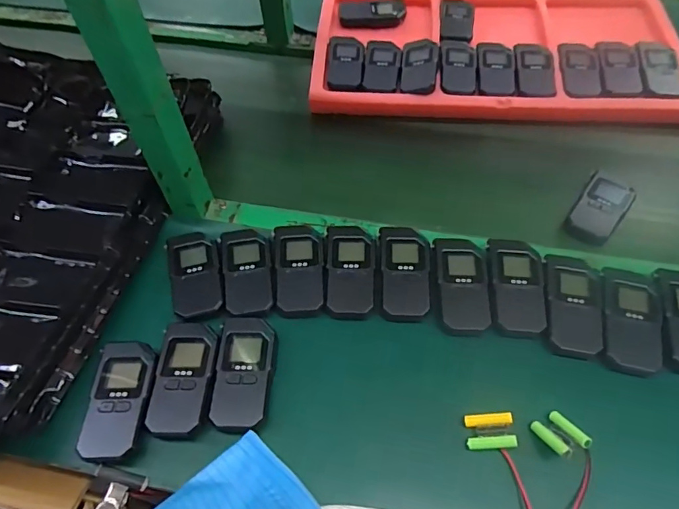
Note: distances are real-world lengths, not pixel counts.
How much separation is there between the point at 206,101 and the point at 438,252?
1.327 ft

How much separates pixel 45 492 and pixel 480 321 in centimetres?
47.6

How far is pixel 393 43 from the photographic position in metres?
0.76

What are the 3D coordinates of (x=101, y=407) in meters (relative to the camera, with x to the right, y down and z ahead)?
(-0.226, 0.146, 0.440)

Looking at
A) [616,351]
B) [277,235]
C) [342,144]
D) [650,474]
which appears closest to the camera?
[650,474]

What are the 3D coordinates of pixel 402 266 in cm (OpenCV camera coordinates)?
(7.3, 1.4, 52.6)

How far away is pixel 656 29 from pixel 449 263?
0.58 meters

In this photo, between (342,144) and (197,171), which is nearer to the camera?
(197,171)

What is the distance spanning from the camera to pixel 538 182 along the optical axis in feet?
2.41

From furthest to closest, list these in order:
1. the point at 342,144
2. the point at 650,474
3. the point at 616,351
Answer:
the point at 342,144 → the point at 616,351 → the point at 650,474

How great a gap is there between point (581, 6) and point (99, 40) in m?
0.76

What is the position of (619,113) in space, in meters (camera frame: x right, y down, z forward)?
(0.405, -0.203, 0.668)

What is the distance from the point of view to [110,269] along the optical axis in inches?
20.34

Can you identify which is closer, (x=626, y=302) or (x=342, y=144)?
(x=626, y=302)

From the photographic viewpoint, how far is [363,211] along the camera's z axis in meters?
0.84

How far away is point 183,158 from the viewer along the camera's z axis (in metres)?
0.53

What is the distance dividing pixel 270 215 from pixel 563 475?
434 millimetres

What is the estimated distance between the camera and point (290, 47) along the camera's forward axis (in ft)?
2.65

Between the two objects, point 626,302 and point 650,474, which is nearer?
point 650,474

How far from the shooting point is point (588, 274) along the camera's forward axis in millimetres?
509

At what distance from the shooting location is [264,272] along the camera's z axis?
1.737 feet

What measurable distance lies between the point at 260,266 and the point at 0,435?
0.927ft

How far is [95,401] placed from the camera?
0.44m
